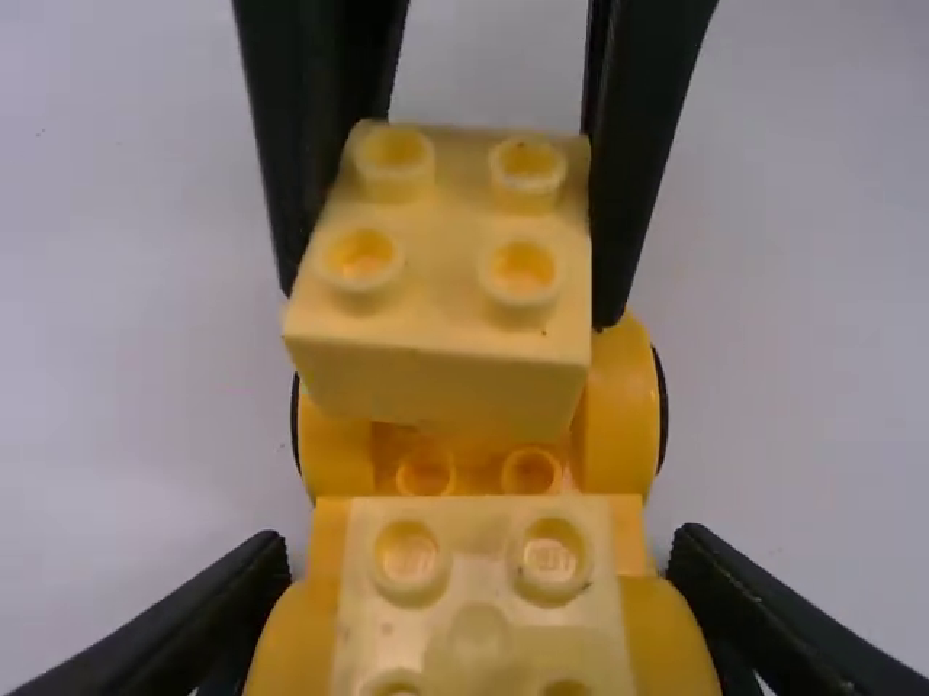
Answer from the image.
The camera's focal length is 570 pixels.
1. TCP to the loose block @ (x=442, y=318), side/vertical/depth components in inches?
It's 0 inches left, 2 inches up and 1 inch back.
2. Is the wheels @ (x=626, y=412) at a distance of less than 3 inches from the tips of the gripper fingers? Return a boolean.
true
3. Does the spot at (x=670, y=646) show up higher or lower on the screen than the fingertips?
In the image, the spot at (x=670, y=646) appears lower than the fingertips.
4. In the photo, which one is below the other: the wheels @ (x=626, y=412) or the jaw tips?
In the photo, the jaw tips are below the wheels @ (x=626, y=412).
